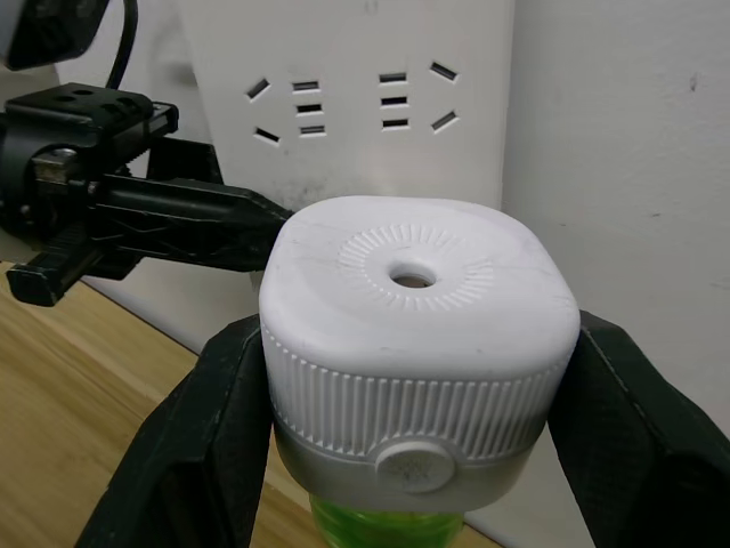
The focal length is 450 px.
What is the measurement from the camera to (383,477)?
0.075 meters

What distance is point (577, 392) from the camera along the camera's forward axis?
0.259 feet

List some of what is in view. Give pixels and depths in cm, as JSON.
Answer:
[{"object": "mosquito repellent heater", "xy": [419, 344], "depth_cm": 6.7}]

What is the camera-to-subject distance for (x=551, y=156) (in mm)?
159

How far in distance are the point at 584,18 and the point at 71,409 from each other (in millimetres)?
431

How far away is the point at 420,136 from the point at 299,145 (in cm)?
3.5

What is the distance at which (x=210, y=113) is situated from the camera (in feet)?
0.416

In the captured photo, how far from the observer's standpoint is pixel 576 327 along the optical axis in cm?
7.6

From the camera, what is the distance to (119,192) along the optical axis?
0.435 ft

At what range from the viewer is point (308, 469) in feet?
0.263

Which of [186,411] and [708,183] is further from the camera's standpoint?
[708,183]

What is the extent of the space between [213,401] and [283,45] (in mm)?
89

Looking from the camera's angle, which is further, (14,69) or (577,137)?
(577,137)

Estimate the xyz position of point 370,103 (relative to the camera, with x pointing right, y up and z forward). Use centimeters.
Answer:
(0.1, 4.5, 11.9)

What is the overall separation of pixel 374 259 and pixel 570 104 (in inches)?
4.11

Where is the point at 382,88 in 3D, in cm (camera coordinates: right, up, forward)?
(0.5, 4.8, 11.6)

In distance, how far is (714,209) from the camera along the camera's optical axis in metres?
0.145

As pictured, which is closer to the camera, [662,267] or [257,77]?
[257,77]
